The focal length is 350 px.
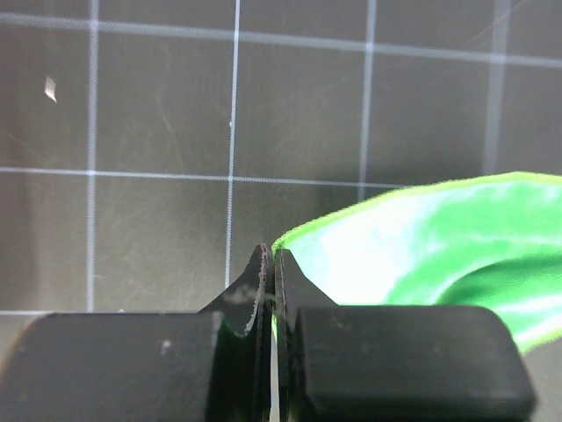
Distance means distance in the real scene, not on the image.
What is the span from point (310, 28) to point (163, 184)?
6.47 inches

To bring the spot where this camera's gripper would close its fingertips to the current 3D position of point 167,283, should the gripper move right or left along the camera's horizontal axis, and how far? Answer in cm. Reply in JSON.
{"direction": "left", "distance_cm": 8.6}

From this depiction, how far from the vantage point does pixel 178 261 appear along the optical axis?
10.54 inches

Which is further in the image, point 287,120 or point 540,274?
point 287,120

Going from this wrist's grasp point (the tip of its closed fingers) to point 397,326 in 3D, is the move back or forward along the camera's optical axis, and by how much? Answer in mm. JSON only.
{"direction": "back", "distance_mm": 116}

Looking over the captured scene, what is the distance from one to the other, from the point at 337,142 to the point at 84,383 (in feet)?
0.852

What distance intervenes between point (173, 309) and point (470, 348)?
0.267 metres

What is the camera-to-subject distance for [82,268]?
0.858 ft

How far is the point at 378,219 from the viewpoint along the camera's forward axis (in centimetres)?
19.5

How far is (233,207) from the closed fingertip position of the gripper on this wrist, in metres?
0.126

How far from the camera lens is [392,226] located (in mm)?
202

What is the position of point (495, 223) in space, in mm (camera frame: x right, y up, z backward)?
(130, -7, -208)

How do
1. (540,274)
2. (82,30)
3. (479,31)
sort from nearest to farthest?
(540,274) < (82,30) < (479,31)

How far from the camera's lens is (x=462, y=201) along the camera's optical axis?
0.206 metres

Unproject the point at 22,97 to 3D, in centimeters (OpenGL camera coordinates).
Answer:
(-19.0, 8.5, -24.9)

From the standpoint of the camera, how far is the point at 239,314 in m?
0.077

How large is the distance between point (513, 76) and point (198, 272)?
0.990 feet

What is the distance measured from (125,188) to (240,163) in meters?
0.089

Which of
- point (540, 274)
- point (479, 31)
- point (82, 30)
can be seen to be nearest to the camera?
point (540, 274)

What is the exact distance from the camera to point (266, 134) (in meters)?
0.267

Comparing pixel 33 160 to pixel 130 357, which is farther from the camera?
pixel 33 160

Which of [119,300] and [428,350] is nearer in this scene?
[428,350]

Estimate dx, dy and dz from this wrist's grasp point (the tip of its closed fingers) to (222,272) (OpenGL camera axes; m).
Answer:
(-0.043, -0.028, -0.122)

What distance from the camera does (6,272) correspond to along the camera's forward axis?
10.11 inches

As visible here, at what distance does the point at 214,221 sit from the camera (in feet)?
0.880

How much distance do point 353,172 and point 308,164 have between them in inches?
1.44

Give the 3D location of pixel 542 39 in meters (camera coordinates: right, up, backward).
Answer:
(0.214, 0.143, -0.281)
